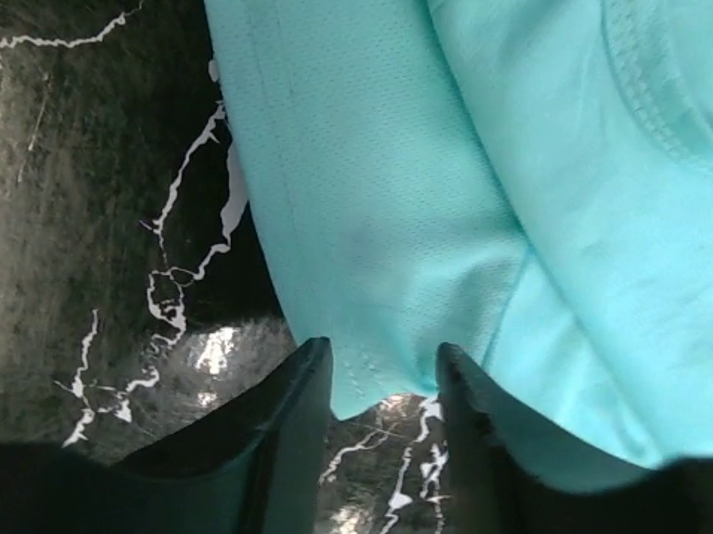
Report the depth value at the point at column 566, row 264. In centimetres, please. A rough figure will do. 17 cm
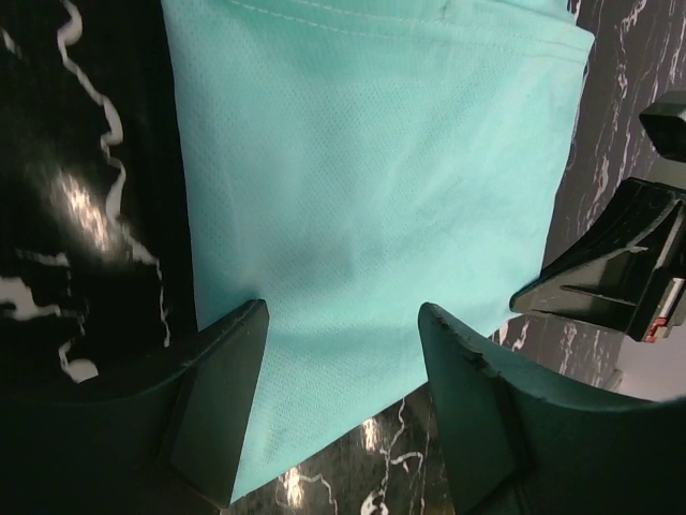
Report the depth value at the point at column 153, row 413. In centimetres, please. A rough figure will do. 7 cm
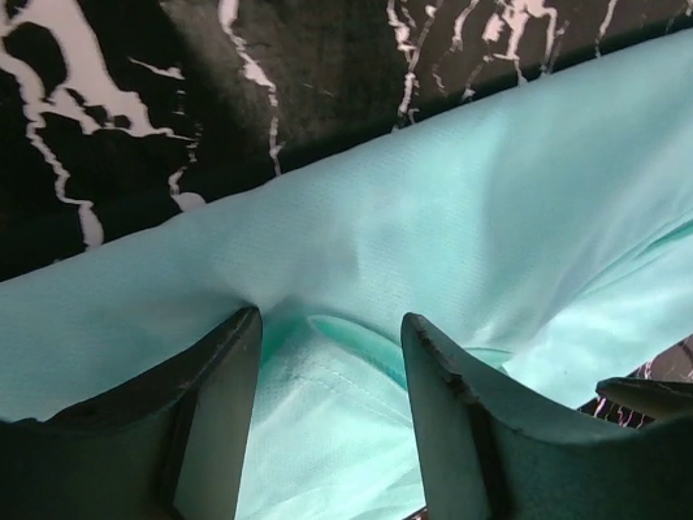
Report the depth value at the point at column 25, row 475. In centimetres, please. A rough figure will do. 4 cm
